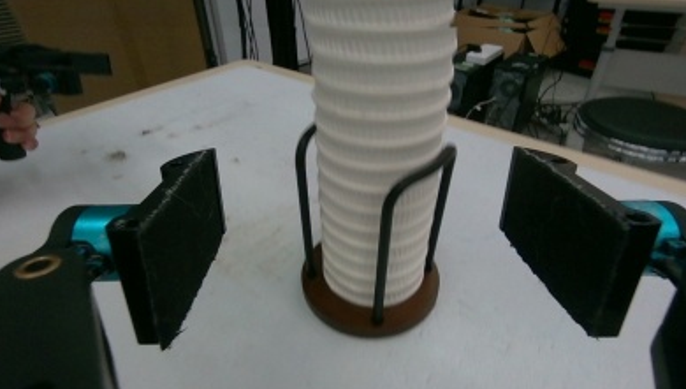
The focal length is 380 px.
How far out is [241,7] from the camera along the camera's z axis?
1352 millimetres

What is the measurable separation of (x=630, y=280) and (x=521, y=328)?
0.22 m

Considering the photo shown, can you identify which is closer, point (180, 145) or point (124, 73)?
point (180, 145)

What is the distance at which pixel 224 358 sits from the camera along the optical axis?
25.3 centimetres

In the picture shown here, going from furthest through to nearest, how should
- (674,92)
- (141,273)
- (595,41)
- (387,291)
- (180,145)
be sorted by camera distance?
(595,41), (674,92), (180,145), (387,291), (141,273)

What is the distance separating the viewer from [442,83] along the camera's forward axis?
0.19 metres

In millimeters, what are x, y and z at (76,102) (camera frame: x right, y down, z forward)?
(-1243, -427, 1733)

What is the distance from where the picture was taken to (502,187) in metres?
0.41

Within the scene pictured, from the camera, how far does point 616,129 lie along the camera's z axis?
98.8cm

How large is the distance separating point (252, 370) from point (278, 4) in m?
1.51

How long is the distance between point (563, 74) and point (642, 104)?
1.71 metres

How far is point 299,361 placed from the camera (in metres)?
0.25

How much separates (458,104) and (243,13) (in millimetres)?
954

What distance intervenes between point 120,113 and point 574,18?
9.239 feet

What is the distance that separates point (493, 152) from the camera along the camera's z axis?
0.47 meters

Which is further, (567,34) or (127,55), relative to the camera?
(567,34)

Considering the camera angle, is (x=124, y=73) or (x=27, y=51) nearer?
(x=27, y=51)

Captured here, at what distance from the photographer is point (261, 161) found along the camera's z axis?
46.2cm

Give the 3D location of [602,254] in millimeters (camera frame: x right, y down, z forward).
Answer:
(51, 12, 76)

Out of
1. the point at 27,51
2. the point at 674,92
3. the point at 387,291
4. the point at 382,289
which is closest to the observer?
the point at 382,289

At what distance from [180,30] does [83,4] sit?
0.43 m

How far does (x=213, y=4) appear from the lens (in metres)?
1.94

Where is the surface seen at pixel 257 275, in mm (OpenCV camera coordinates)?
(-70, 66, 313)
